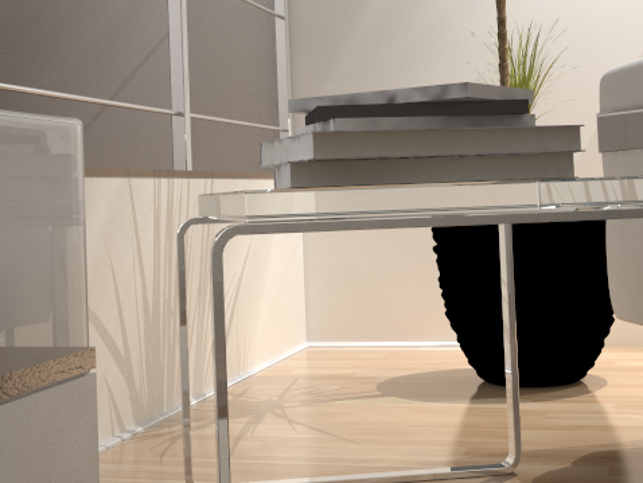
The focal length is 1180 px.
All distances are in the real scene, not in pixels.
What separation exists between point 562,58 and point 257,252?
91cm

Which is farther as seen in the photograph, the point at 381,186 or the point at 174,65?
the point at 174,65

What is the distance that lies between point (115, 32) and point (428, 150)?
7.30 feet

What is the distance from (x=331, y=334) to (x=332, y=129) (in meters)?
1.96

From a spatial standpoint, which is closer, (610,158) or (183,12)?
(610,158)

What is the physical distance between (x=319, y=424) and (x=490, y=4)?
53.2 inches

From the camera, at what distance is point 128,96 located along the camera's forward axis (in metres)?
3.22

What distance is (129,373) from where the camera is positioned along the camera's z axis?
2026 millimetres

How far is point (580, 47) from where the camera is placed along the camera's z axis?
291 cm

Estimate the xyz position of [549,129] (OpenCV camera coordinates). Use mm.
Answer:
(230, -113, 1193)

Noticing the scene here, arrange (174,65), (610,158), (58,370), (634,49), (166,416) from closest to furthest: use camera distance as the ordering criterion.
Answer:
(58,370), (610,158), (166,416), (174,65), (634,49)

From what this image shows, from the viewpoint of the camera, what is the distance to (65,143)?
1.12m

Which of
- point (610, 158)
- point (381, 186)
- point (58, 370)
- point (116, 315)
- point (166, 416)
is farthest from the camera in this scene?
point (166, 416)

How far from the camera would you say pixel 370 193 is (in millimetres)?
1076

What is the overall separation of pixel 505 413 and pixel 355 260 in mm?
1033

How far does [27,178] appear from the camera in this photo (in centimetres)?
105

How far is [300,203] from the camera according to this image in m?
1.06

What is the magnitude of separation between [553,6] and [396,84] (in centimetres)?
44

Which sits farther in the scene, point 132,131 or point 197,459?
point 132,131

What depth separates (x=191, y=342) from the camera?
231 cm

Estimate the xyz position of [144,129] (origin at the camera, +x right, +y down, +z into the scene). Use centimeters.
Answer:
(-49, -31, 321)

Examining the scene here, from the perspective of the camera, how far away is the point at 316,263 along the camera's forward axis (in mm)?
3103

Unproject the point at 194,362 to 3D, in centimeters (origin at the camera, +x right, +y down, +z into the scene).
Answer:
(-25, 24, 232)
